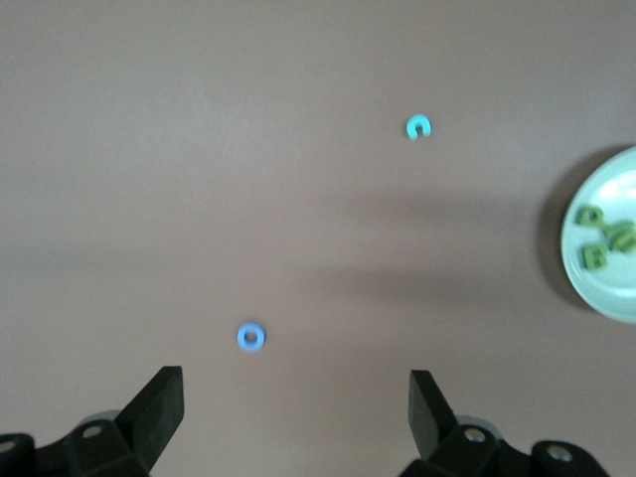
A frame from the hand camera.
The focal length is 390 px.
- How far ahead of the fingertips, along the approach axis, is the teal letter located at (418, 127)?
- 274mm ahead.
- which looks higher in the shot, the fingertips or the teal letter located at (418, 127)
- The teal letter located at (418, 127) is higher in the shot.
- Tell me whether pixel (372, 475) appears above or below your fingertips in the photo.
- In the photo, pixel (372, 475) is below the fingertips.
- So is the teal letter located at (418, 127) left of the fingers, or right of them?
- Looks like right.
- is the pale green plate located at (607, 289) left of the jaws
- No.
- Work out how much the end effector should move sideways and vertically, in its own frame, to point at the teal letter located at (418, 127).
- It's 117mm to the right and 165mm up in the gripper's frame.
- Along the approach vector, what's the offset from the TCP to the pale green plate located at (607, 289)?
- Estimated 278mm.
